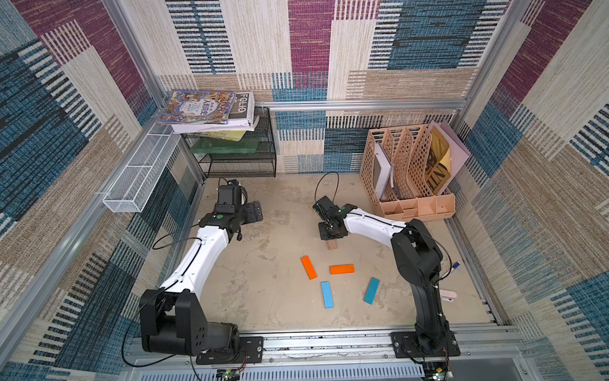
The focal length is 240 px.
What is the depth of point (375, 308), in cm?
83.3
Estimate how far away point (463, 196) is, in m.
1.034
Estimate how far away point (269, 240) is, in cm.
100.0
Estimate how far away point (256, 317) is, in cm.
81.3
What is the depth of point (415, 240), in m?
0.587
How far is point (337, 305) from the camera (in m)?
0.832
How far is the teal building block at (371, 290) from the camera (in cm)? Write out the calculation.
Edges: (367, 303), (375, 278)
Actual size ≈ 9.3 cm
Size in the image = sqrt((375 - 367)^2 + (303 - 278)^2) = 26 px
Distance = focal length * actual size / size in the image = 240 * 9.3 / 26 = 85.8 cm
